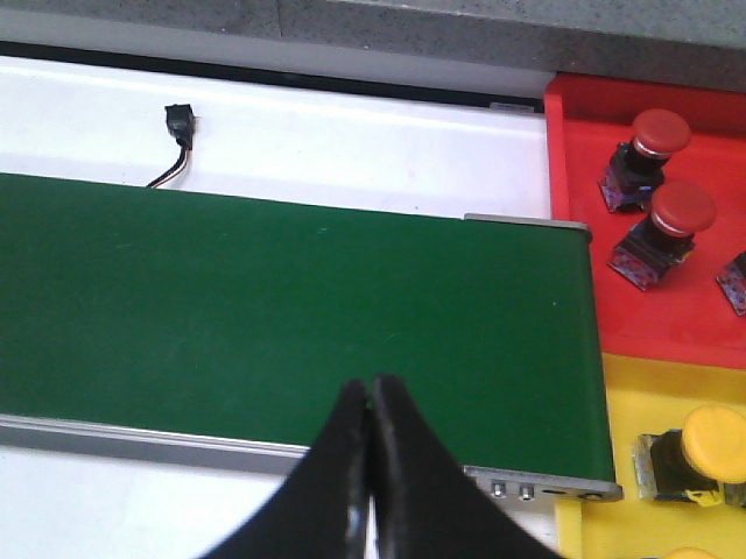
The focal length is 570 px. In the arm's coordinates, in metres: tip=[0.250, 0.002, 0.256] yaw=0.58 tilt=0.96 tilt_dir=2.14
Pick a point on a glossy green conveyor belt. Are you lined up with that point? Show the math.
Glossy green conveyor belt: at (161, 309)
Where the gripper would land if it went straight down: (381, 554)
Error right in the image ≈ -0.119 m
Error up in the image ≈ 0.122 m
Image right, in the arm's axes = (cos(yaw), sin(yaw)) = (cos(0.58), sin(0.58)) = (0.836, 0.548)
Image up, in the arm's axes = (-sin(yaw), cos(yaw)) = (-0.548, 0.836)
Move = error right · image right + error up · image up = -0.119 · (0.836, 0.548) + 0.122 · (-0.548, 0.836) = (-0.166, 0.037) m
New position = tip + move = (0.250, 0.002) + (-0.166, 0.037) = (0.084, 0.039) m
Length of the move = √((-0.166)² + 0.037²) = 0.170 m
Lined up (within 0.02 m)? 0.170 ≥ 0.02, so no
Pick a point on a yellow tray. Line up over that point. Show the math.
Yellow tray: at (651, 395)
Where the gripper would land if it went straight down: (381, 554)
Error right in the image ≈ 0.174 m
Error up in the image ≈ 0.099 m
Image right, in the arm's axes = (cos(yaw), sin(yaw)) = (cos(0.58), sin(0.58)) = (0.836, 0.548)
Image up, in the arm's axes = (-sin(yaw), cos(yaw)) = (-0.548, 0.836)
Move = error right · image right + error up · image up = 0.174 · (0.836, 0.548) + 0.099 · (-0.548, 0.836) = (0.091, 0.178) m
New position = tip + move = (0.250, 0.002) + (0.091, 0.178) = (0.341, 0.180) m
Length of the move = √(0.091² + 0.178²) = 0.200 m
Already lined up (within 0.02 m)? 0.200 ≥ 0.02, so no
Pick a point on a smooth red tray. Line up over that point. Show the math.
Smooth red tray: at (682, 319)
Where the gripper would land if it went straight down: (381, 554)
Error right in the image ≈ 0.210 m
Error up in the image ≈ 0.153 m
Image right, in the arm's axes = (cos(yaw), sin(yaw)) = (cos(0.58), sin(0.58)) = (0.836, 0.548)
Image up, in the arm's axes = (-sin(yaw), cos(yaw)) = (-0.548, 0.836)
Move = error right · image right + error up · image up = 0.210 · (0.836, 0.548) + 0.153 · (-0.548, 0.836) = (0.092, 0.243) m
New position = tip + move = (0.250, 0.002) + (0.092, 0.243) = (0.342, 0.245) m
Length of the move = √(0.092² + 0.243²) = 0.260 m
Already lined up (within 0.02 m)? 0.260 ≥ 0.02, so no
